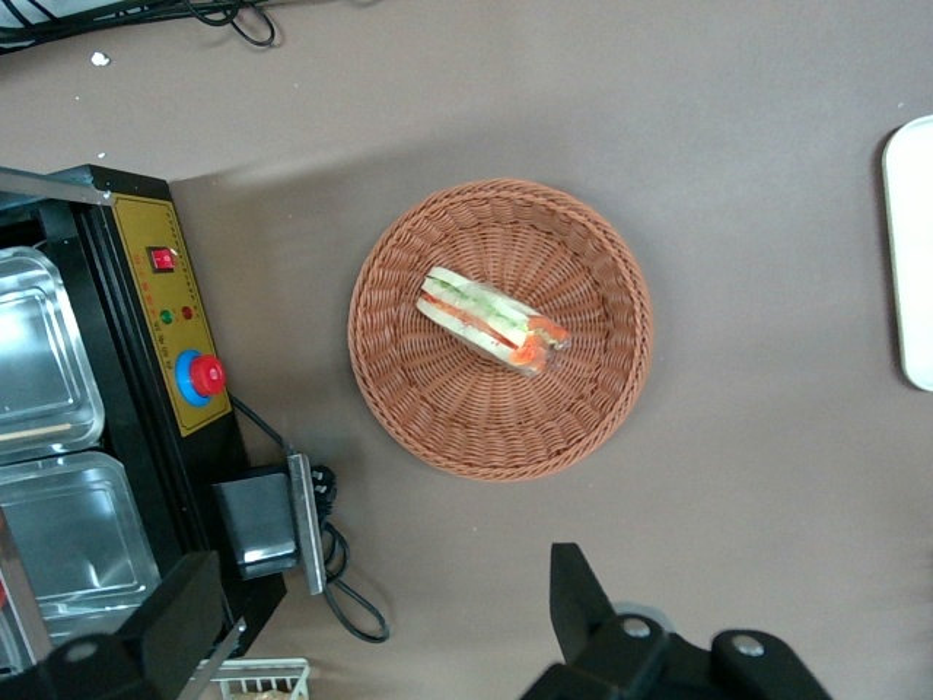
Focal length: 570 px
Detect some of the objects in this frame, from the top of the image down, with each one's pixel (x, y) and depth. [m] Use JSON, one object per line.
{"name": "black machine with yellow panel", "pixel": [123, 261], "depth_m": 0.497}
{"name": "wrapped sandwich", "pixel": [489, 321], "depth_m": 0.486}
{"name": "clear plastic container", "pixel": [51, 403], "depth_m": 0.520}
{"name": "brown wicker basket", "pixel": [457, 410], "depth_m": 0.604}
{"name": "clear plastic container", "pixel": [76, 527], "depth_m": 0.558}
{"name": "white plastic basket", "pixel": [289, 675], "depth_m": 0.678}

